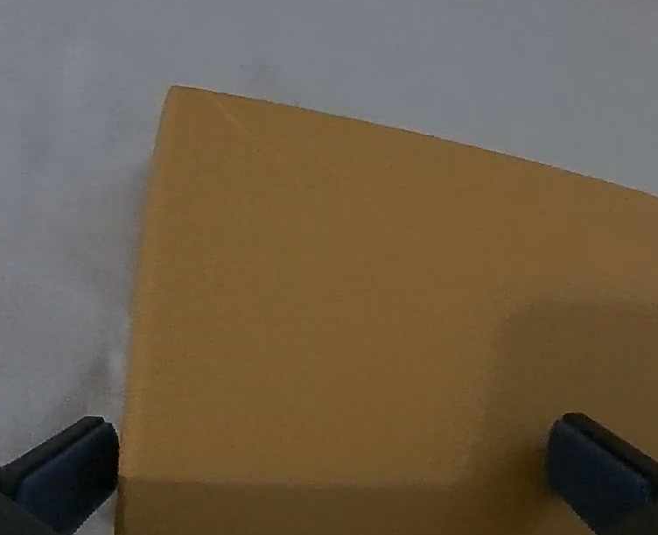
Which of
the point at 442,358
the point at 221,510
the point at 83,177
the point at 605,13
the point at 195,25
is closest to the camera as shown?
the point at 221,510

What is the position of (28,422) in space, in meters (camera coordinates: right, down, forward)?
(-0.068, 0.035, 0.133)

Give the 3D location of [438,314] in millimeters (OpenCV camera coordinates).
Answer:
(21, 9, 127)

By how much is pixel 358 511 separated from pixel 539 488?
38 mm

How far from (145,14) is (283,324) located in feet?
0.507

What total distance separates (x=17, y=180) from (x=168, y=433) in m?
0.099

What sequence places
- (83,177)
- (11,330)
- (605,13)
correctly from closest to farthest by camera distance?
(11,330), (83,177), (605,13)

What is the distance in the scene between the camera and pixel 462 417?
118 mm

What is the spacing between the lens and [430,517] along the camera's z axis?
10.9 centimetres

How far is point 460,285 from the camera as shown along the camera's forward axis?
132 mm

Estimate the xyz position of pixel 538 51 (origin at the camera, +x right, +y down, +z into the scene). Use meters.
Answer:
(0.103, -0.107, 0.300)

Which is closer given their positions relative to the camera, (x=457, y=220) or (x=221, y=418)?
(x=221, y=418)

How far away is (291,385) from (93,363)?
0.060 meters

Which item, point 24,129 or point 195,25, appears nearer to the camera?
point 24,129

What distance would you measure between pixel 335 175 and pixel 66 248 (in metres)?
0.074

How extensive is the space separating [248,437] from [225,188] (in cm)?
5.0

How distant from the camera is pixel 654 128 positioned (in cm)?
30.5

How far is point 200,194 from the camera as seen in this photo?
127 millimetres

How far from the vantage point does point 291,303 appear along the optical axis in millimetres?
120

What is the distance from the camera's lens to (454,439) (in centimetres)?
11.6

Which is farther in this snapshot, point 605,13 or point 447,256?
point 605,13

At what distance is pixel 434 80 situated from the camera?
253 millimetres

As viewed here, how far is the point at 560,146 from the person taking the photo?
0.260 m
